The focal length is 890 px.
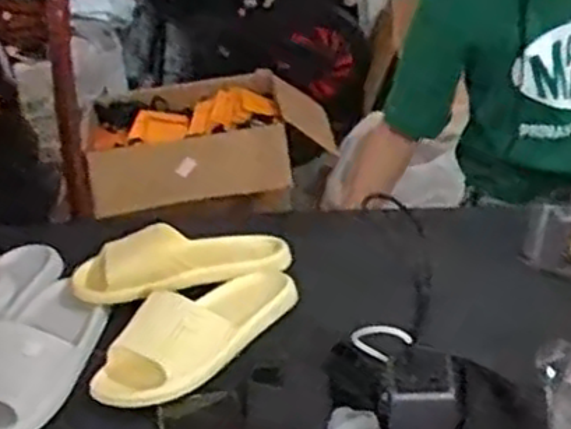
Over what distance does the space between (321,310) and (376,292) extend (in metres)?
0.06

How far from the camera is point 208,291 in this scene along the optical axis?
100.1 cm

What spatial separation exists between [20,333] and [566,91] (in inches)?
31.58

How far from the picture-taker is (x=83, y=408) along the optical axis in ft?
2.87

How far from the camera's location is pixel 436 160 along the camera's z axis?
2.70m

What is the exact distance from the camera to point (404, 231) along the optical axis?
0.97m

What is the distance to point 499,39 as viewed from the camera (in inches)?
50.79

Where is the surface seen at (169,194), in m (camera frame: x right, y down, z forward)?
(-0.364, -0.059, 2.816)

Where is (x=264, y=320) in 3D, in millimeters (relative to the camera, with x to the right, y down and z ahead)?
(-22, 112, 936)

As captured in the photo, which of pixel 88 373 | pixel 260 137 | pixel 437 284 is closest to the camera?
pixel 88 373

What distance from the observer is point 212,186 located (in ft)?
9.56

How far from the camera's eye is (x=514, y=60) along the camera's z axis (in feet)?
4.18

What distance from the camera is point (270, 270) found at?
1.02 m

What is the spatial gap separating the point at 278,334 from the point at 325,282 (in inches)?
3.45

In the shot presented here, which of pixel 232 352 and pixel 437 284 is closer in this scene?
pixel 232 352

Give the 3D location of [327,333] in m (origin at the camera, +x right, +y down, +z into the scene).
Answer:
(0.043, 0.124, 0.923)

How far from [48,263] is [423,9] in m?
0.69

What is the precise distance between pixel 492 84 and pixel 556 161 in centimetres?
14.3

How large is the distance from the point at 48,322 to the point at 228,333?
0.21 meters

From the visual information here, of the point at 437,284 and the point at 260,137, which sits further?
the point at 260,137

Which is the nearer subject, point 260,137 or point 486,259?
point 486,259

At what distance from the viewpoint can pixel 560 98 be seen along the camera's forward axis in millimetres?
1266

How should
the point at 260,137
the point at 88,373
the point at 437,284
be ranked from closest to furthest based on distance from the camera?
the point at 88,373
the point at 437,284
the point at 260,137
